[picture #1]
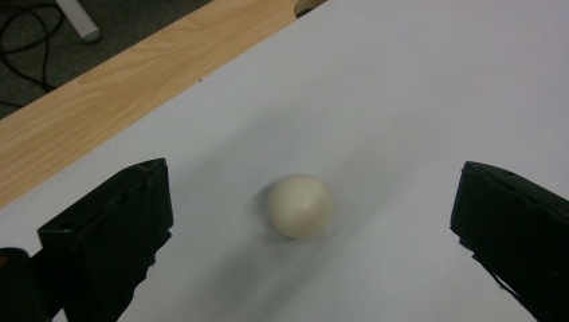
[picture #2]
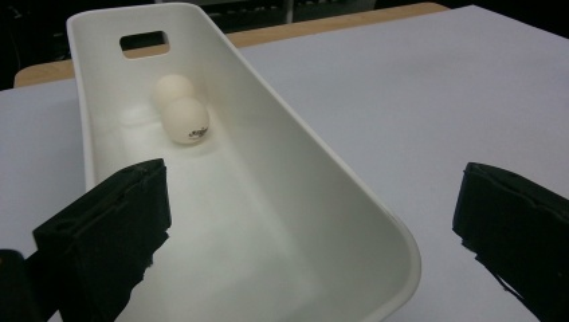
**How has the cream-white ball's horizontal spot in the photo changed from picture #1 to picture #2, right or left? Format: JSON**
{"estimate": "left"}

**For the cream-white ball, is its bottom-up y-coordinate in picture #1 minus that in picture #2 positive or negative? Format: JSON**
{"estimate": "negative"}

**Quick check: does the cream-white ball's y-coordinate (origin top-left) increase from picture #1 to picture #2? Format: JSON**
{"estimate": "no"}

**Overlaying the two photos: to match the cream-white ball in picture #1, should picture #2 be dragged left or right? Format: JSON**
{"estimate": "right"}

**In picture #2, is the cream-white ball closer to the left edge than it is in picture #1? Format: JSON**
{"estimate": "yes"}

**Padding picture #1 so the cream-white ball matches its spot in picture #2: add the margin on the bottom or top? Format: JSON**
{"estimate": "bottom"}

